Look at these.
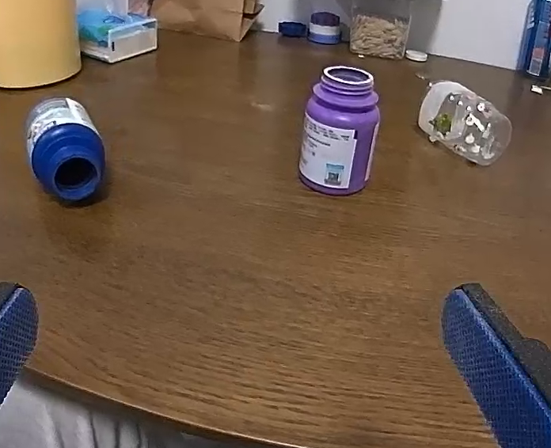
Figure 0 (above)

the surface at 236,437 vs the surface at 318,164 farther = surface at 318,164
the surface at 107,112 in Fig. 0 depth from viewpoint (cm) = 52
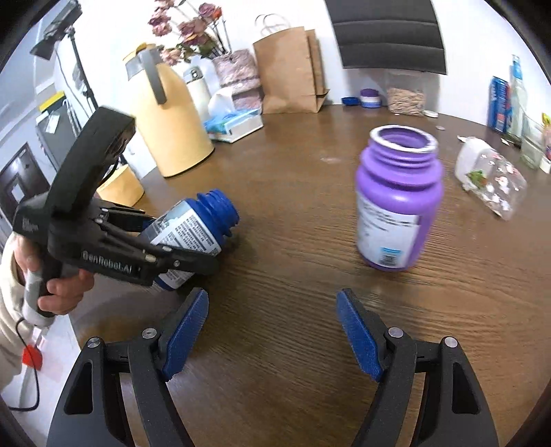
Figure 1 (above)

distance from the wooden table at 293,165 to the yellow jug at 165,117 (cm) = 27
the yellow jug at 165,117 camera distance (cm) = 33
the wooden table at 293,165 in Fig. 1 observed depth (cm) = 30
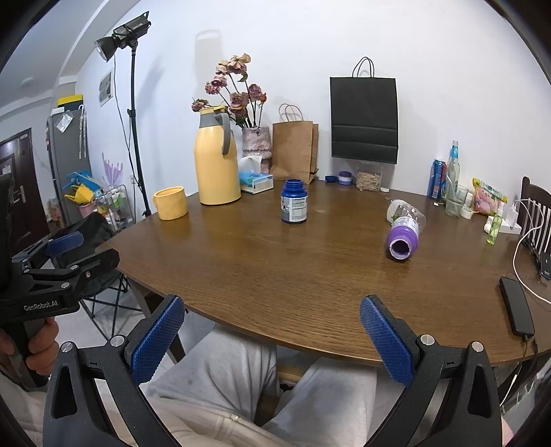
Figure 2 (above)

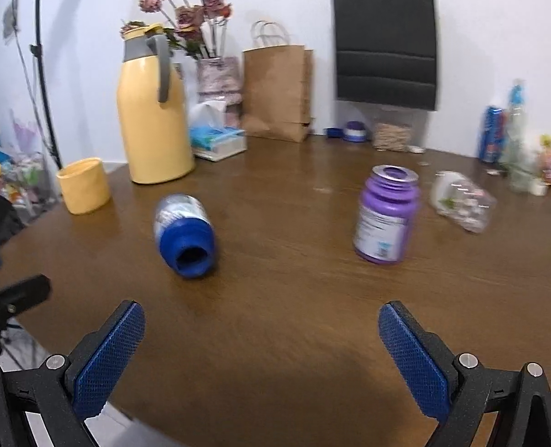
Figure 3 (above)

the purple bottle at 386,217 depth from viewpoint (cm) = 27
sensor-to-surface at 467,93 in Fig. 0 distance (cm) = 48
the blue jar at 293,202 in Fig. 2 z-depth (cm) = 48
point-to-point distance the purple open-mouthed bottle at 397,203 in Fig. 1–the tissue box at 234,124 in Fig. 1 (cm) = 43
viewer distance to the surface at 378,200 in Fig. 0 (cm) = 41
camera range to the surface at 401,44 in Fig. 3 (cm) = 49
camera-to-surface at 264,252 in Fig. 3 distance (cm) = 32
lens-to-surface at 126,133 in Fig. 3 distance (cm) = 46
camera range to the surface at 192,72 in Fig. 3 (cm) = 76
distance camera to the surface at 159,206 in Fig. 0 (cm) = 38
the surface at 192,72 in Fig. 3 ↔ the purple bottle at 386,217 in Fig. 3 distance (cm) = 78
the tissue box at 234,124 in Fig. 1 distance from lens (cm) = 43
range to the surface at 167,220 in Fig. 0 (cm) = 37
